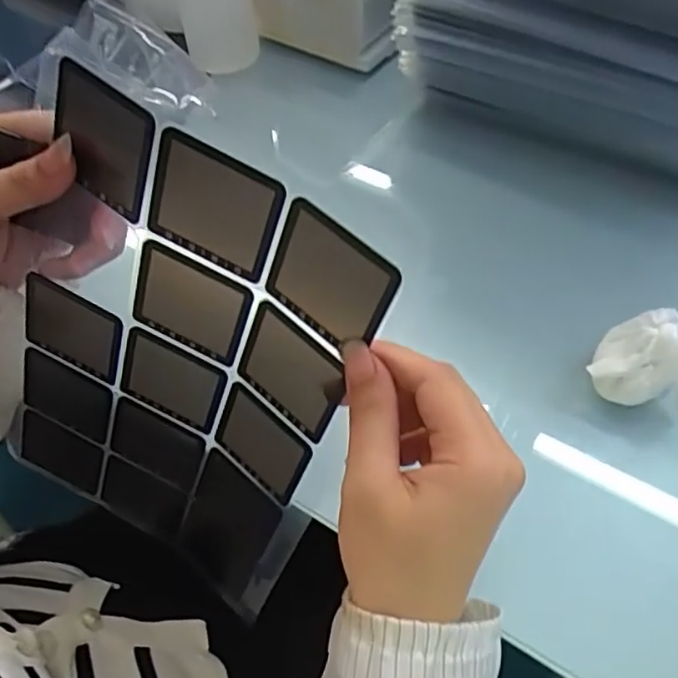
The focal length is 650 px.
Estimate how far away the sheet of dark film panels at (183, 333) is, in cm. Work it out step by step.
Edges: (60, 83), (401, 285)
Actual span: about 20.7 cm
Apparent span = sqrt((401 - 60)^2 + (285 - 83)^2) = 396 px
Distance = focal length * actual span / apparent span = 650 * 20.7 / 396 = 34.0 cm
